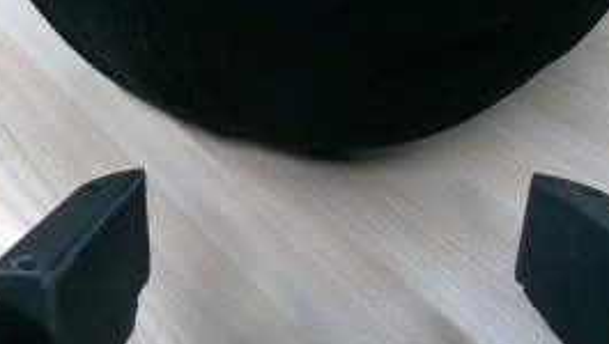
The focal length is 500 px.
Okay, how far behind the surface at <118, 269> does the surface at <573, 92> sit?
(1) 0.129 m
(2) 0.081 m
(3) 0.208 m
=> (2) 0.081 m
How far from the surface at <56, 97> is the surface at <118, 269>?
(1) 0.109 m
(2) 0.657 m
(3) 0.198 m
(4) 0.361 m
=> (1) 0.109 m
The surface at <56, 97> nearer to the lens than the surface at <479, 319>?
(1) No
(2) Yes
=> (1) No
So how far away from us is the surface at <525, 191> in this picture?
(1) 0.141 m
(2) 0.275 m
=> (1) 0.141 m
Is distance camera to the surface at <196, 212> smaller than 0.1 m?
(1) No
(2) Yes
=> (1) No
